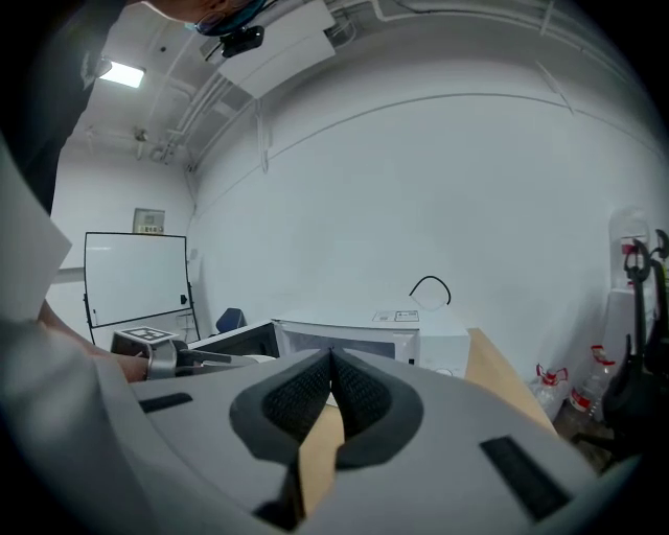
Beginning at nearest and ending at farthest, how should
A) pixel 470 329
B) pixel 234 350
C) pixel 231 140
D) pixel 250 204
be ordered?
pixel 234 350, pixel 470 329, pixel 250 204, pixel 231 140

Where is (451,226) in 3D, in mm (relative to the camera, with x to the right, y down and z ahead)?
(554, -198, 636)

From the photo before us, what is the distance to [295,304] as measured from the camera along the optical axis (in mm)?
1052

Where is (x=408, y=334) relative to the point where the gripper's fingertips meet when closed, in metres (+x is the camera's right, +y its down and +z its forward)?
(0.133, 0.061, 0.136)

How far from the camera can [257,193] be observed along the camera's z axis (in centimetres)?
117.2

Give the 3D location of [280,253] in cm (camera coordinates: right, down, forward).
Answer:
(-37.9, -10.3, 108.4)

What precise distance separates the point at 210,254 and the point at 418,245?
2.075 metres

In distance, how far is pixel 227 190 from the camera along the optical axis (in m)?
1.397

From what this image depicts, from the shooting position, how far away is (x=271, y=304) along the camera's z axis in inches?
45.58

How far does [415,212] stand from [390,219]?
130 mm

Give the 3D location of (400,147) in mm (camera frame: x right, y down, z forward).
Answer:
(364, -657, 702)

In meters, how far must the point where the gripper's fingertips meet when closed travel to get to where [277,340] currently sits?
0.323

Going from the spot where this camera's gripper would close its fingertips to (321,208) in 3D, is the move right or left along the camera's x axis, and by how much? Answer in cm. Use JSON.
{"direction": "left", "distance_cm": 7.0}

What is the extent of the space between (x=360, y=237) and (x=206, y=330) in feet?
8.208

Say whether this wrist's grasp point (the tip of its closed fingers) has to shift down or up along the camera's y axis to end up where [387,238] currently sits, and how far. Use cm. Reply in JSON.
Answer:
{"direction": "up", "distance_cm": 20.1}

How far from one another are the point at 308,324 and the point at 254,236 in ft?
3.670

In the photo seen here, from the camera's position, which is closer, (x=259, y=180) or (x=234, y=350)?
(x=234, y=350)

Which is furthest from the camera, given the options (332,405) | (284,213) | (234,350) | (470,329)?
(284,213)

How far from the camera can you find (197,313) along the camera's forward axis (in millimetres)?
1977

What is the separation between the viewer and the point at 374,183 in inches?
30.70

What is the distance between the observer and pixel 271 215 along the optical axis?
3.641 ft

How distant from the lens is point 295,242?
1022mm

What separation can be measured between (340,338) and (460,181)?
0.880m

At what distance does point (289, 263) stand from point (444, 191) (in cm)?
100.7

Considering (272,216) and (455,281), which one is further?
(272,216)

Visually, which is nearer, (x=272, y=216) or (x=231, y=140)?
(x=272, y=216)

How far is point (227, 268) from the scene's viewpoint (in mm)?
1420
